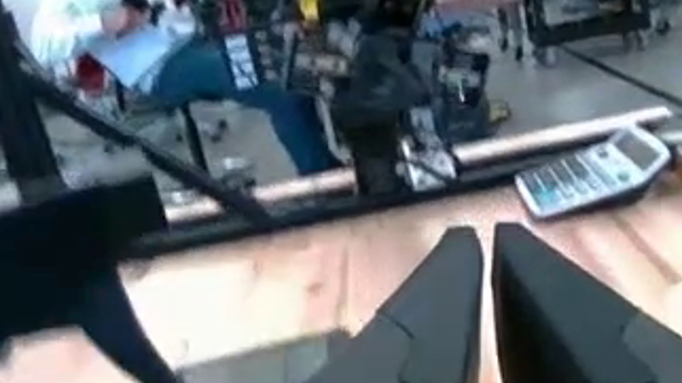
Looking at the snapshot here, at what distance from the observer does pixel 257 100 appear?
2569mm

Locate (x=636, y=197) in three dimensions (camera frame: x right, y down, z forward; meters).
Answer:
(0.293, 0.007, 0.647)

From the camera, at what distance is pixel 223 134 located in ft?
12.945

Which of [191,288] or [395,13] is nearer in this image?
[395,13]

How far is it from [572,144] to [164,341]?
1.652 ft

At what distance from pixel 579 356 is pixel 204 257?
731 mm

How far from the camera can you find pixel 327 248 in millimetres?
722

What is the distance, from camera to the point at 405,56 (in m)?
0.583

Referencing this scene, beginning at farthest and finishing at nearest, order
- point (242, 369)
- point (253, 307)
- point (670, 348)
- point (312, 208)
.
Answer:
point (312, 208) > point (253, 307) > point (242, 369) > point (670, 348)

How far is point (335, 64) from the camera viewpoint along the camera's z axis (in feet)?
1.869

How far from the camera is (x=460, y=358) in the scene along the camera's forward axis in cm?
6.4

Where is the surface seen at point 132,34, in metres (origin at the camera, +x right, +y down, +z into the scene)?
(-0.861, -0.661, 2.952)

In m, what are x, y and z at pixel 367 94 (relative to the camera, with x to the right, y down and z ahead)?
(0.024, -0.082, 0.571)

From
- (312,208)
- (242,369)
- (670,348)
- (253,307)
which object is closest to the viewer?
(670,348)

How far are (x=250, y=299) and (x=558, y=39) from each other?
14.191 ft

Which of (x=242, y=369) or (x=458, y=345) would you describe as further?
(x=242, y=369)

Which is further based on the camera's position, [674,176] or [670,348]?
[674,176]

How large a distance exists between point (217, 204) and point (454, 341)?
760 millimetres

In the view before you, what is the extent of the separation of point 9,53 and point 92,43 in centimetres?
243.2

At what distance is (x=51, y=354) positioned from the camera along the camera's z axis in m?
0.639

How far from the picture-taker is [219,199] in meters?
0.805

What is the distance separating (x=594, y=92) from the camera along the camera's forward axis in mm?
3421

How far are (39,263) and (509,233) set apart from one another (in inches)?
3.22
